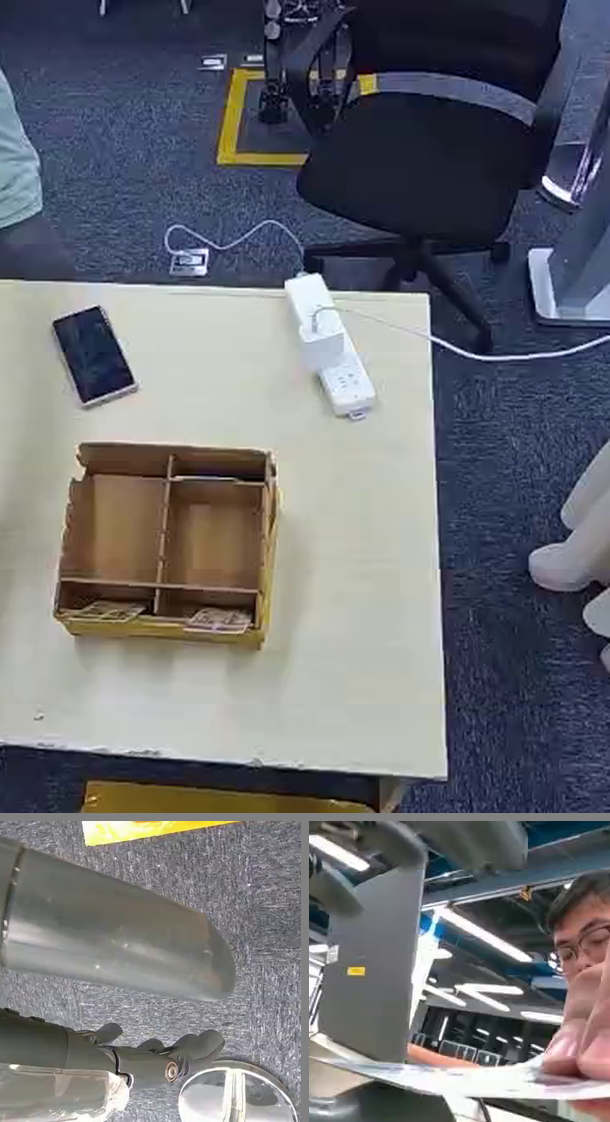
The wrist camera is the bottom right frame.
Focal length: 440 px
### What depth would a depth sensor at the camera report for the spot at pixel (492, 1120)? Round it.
Around 18 inches.

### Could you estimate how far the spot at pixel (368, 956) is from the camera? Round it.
Around 24 inches.

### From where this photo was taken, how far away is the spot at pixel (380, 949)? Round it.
Around 23 inches.

